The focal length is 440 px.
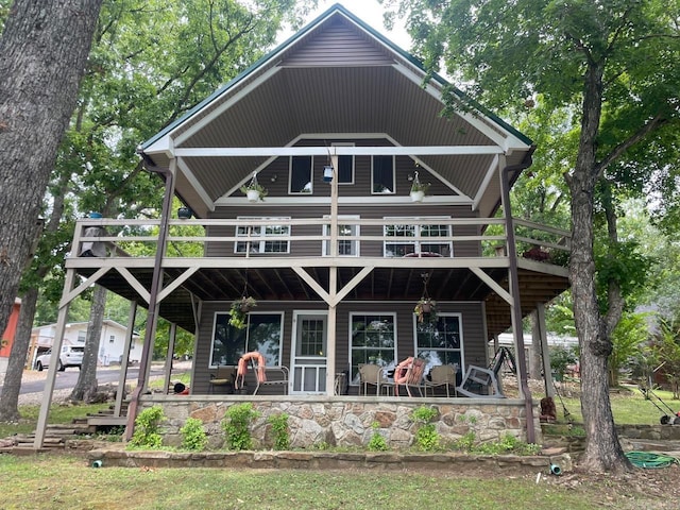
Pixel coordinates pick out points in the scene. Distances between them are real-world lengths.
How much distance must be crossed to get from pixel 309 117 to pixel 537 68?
6590mm

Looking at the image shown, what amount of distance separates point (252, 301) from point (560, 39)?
25.4 ft

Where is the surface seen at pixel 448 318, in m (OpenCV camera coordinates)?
(2.87, 1.66, 11.58)

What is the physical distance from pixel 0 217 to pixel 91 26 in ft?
6.07

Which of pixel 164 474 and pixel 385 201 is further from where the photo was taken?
pixel 385 201

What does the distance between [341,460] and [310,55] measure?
879 centimetres

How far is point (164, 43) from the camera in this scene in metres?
16.0

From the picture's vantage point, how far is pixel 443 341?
11.4 metres

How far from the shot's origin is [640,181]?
36.5 feet

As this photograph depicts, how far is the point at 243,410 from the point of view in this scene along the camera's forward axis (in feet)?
25.2

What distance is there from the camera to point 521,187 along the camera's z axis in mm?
19844

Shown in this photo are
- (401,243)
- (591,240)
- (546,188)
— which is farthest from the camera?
(546,188)

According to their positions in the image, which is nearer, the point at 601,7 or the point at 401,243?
the point at 601,7

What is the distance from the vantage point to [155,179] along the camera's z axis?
14.8 metres

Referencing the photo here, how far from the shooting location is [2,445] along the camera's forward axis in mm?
8047

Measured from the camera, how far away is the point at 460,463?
707cm

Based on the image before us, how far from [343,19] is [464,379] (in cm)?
889

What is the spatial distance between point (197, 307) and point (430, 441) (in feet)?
23.6

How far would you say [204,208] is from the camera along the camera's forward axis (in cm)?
1228

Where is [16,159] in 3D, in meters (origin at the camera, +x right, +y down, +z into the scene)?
(-2.24, -0.66, 3.04)

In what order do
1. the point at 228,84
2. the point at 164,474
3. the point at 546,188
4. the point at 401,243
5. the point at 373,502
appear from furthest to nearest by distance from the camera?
1. the point at 546,188
2. the point at 401,243
3. the point at 228,84
4. the point at 164,474
5. the point at 373,502

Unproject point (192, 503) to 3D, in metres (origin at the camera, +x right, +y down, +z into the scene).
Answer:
(-1.76, 2.96, 5.25)
